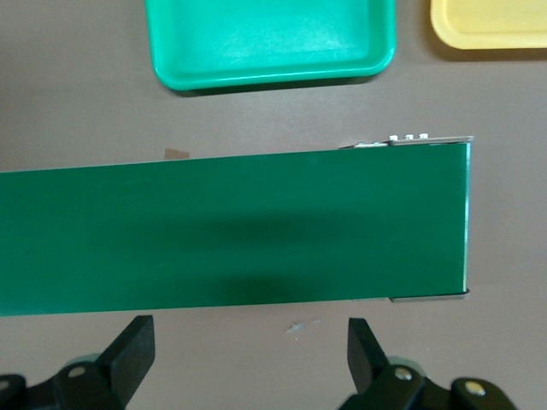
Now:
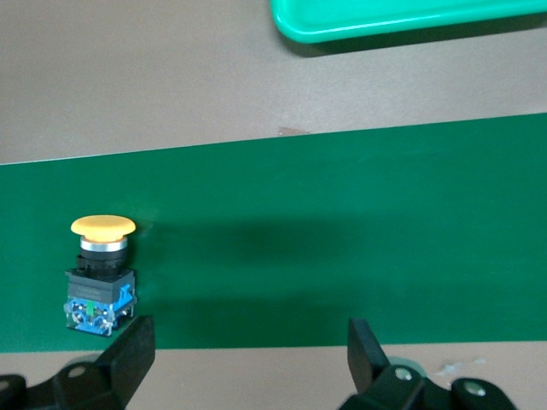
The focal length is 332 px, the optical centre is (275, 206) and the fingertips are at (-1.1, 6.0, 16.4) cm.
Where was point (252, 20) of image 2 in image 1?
[142, 67]
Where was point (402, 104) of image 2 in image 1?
[254, 134]
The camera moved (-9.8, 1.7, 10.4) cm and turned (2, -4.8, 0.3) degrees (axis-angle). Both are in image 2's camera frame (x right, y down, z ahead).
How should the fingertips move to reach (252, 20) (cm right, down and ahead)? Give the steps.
In image 1: (142, 67)
Lens distortion: small
Without the rotation = (142, 67) rotated by (-2, 4.8, -0.3) degrees = (174, 85)
Disparity in x = 174 − 252 = -78 px
Pixels from centre = 174 − 275 = -101 px
Depth = (focal length × move right − pixels from centre × move ahead) / disparity = (332 × (-9.8) − (-101) × 10.4) / (-78) = (-3253.6 − (-1050.4)) / (-78) = -2203.2 / (-78) = 28.2 cm
Right of the camera ≈ -2.0 cm
Down from the camera ≈ -16.0 cm
From the fingertips = (right, down, depth) − fingertips = (-2.0, -16.0, 28.2) − (-1.1, 6.0, 16.4) = (-0.9, -22.0, 11.8) cm
Between the fingers? no
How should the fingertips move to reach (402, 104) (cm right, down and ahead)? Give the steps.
In image 1: (254, 134)
Lens distortion: small
Without the rotation = (254, 134) rotated by (-2, 4.8, -0.3) degrees = (282, 146)
Disparity in x = 282 − 402 = -120 px
Pixels from centre = 282 − 275 = 7 px
Depth = (focal length × move right − pixels from centre × move ahead) / disparity = (332 × (-9.8) − 7 × 10.4) / (-120) = (-3253.6 − 72.8) / (-120) = -3326.4 / (-120) = 27.7 cm
Right of the camera = (x − centre x) × depth / focal length = (402 − 275) × 27.7 / 332 = 10.6 cm
Down from the camera = (y − centre y) × depth / focal length = (104 − 206) × 27.7 / 332 = -8.5 cm
From the fingertips = (right, down, depth) − fingertips = (10.6, -8.5, 27.7) − (-1.1, 6.0, 16.4) = (11.7, -14.5, 11.3) cm
Between the fingers? no
